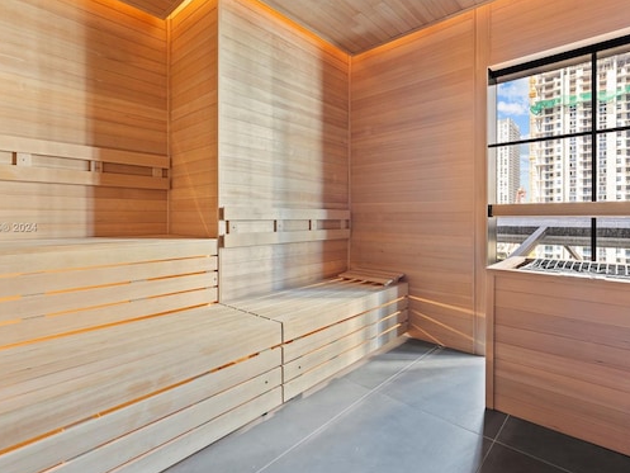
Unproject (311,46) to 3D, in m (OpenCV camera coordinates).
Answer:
(-0.05, -1.74, 3.18)

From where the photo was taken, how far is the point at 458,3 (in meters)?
2.82

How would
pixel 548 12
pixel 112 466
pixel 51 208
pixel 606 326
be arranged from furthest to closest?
1. pixel 548 12
2. pixel 51 208
3. pixel 606 326
4. pixel 112 466

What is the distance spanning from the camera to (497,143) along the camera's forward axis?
290 cm

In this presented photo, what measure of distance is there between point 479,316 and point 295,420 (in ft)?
5.96

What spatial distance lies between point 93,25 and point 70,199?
1.30 meters

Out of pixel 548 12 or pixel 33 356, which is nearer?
pixel 33 356

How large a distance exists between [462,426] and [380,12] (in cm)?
296

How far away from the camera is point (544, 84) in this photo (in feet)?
10.2

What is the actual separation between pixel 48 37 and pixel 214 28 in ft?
3.70

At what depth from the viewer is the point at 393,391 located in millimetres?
2310

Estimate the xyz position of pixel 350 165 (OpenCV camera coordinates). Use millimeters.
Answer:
(349, -741, 3680)

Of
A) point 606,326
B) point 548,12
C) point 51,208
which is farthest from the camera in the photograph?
point 548,12

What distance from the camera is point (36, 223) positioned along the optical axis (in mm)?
2169

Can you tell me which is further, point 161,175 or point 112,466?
point 161,175

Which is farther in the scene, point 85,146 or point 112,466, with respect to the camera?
point 85,146

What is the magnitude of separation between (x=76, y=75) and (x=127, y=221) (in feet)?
3.62

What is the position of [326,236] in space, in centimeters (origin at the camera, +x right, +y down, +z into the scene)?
(9, 0, 338)

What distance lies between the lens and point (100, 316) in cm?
178

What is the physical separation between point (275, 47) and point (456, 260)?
7.58ft

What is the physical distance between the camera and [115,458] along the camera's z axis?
1352mm

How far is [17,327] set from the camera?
58.1 inches

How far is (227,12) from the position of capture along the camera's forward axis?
7.95 feet
